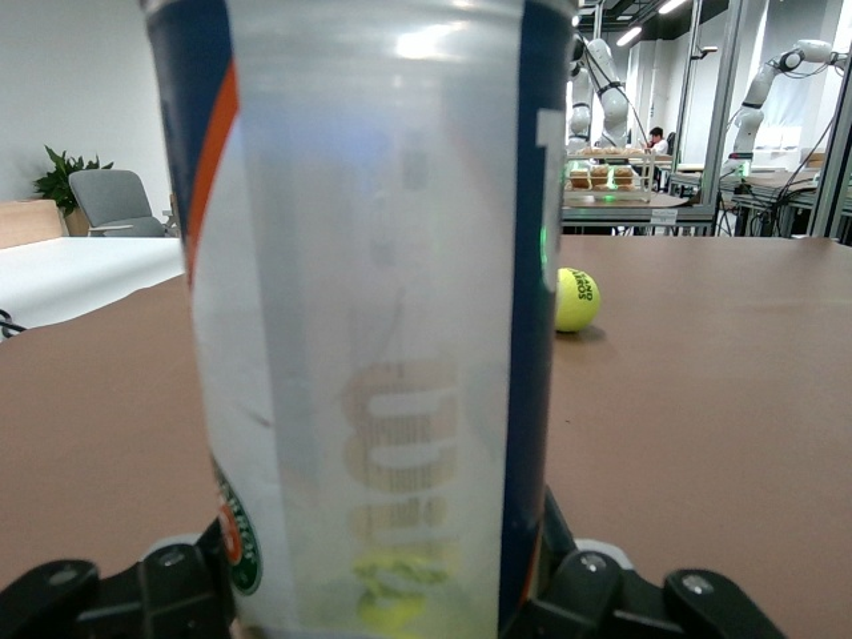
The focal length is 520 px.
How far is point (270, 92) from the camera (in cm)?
7.4
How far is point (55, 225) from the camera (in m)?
1.287
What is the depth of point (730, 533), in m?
0.260
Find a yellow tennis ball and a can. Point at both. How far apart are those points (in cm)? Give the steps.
Yellow tennis ball: at (578, 298), depth ≈ 51.1 cm
Can: at (365, 147), depth ≈ 7.5 cm
Gap in the image plane ≈ 15.6 cm
Depth gap = 51.1 - 7.5 = 43.6 cm
Straight-line distance = √(gap in the image plane² + depth gap²) = √(15.6² + 43.6²) = 46.3 cm
